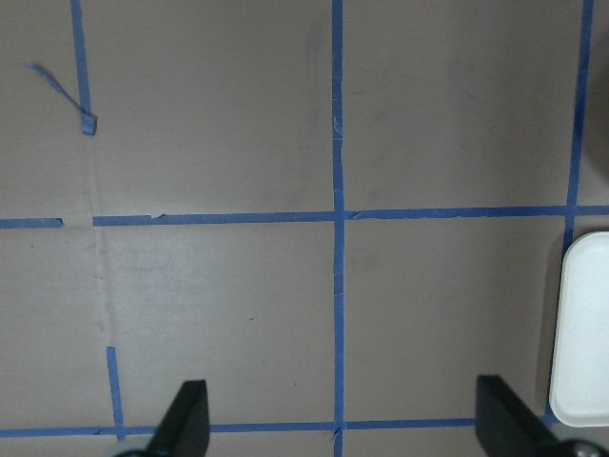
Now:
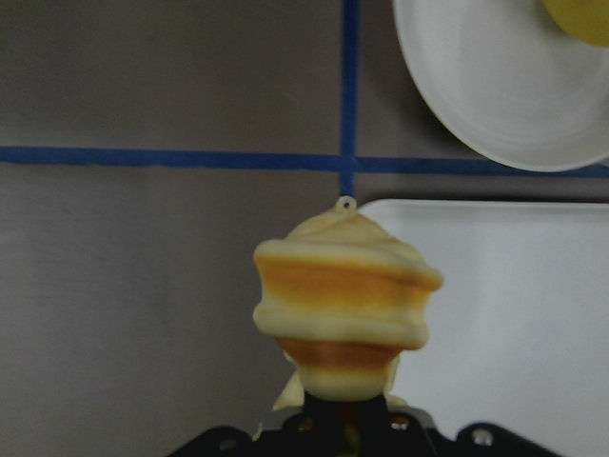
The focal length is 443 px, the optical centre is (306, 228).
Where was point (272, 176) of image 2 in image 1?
[525, 220]
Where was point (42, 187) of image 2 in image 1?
[394, 231]
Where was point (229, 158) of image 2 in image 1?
[500, 210]
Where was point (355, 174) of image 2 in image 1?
[575, 217]
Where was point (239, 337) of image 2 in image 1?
[498, 319]
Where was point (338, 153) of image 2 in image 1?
[565, 204]
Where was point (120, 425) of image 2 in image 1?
[423, 374]
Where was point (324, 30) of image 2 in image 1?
[560, 134]
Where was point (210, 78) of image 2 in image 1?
[493, 165]
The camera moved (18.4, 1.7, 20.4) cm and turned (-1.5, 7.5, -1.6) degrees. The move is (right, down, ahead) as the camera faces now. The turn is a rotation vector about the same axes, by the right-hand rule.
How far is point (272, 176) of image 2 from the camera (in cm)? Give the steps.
In image 1: (525, 220)
Lens distortion: small
Without the rotation = (525, 220) rotated by (1.5, -7.5, 1.6) degrees = (457, 214)
Disparity in x = 457 - 272 = 185 px
Pixels from centre = 457 - 306 = 151 px
Depth = (focal length * move right - pixels from centre * move ahead) / disparity = (443 * 18.4 - 151 * 20.4) / 185 = (8151.2 - 3080.4) / 185 = 5070.8 / 185 = 27.4 cm
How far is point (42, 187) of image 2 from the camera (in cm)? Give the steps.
In image 1: (394, 231)
Lens distortion: small
Without the rotation = (394, 231) rotated by (1.5, -7.5, 1.6) degrees = (335, 221)
Disparity in x = 335 - 42 = 293 px
Pixels from centre = 335 - 306 = 29 px
Depth = (focal length * move right - pixels from centre * move ahead) / disparity = (443 * 18.4 - 29 * 20.4) / 293 = (8151.2 - 591.6) / 293 = 7559.6 / 293 = 25.8 cm
